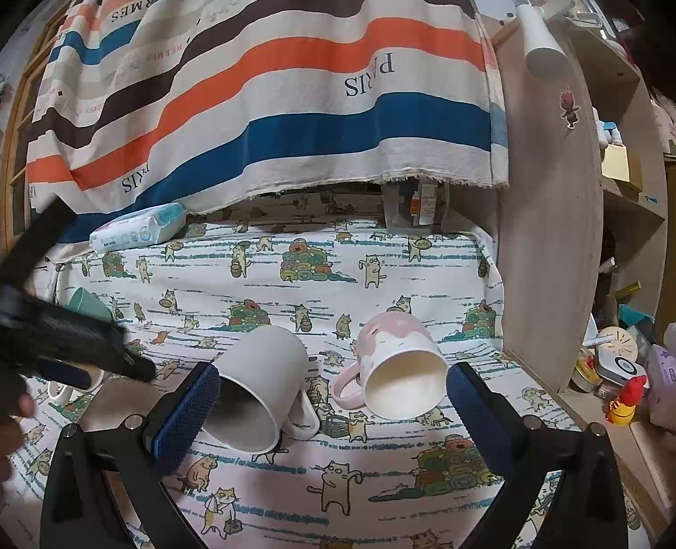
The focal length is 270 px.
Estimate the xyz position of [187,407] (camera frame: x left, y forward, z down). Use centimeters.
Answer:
(5.2, 7.4, 4.5)

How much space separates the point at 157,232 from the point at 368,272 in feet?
1.219

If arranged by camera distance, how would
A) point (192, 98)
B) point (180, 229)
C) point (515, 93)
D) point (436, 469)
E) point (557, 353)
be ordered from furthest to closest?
point (180, 229) → point (192, 98) → point (515, 93) → point (557, 353) → point (436, 469)

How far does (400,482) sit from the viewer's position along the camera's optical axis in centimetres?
16.0

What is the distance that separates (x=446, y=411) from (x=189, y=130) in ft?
1.893

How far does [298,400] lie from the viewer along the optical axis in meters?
0.250

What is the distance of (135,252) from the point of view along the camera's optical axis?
39.8cm

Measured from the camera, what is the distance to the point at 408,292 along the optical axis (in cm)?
41.4

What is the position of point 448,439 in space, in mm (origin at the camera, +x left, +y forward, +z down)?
(-101, 199, 149)

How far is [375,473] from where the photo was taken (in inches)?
6.73

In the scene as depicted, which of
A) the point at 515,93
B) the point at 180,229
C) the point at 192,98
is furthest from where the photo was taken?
the point at 180,229

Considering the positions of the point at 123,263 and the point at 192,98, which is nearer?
the point at 192,98

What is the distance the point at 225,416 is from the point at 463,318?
1.264ft

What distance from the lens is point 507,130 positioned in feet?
1.015

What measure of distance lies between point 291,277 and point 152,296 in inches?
10.75

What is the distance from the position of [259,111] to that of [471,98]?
30.2cm

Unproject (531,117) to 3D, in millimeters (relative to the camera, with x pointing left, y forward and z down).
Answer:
(-262, 252, -216)

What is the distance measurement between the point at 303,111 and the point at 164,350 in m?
0.413

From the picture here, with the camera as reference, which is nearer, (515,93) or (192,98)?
(515,93)

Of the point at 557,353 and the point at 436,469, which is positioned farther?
the point at 557,353

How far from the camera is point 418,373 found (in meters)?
0.256

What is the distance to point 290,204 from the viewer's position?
21.43 inches

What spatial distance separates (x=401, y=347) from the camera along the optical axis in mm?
219
